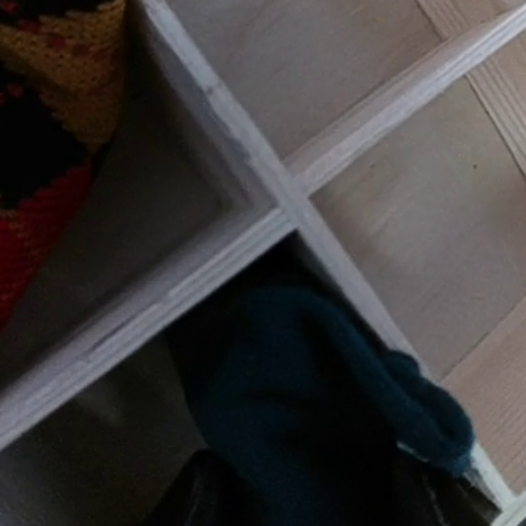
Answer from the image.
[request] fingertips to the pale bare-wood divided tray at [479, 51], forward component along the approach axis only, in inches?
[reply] It's 1.7 inches.
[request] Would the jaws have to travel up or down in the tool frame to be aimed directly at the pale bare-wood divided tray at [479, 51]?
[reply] It's up.
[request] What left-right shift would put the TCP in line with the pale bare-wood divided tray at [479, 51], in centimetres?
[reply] Just about 3.4 centimetres right.
